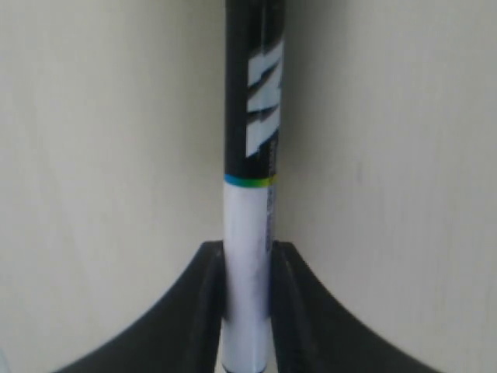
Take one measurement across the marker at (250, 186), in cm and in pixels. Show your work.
Actual span ≈ 1.3 cm
Edges: (224, 186), (274, 186)
Span in the image = 274 - 224 = 50 px
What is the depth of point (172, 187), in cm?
14.2
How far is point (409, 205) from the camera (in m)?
0.107
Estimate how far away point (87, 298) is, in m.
0.193
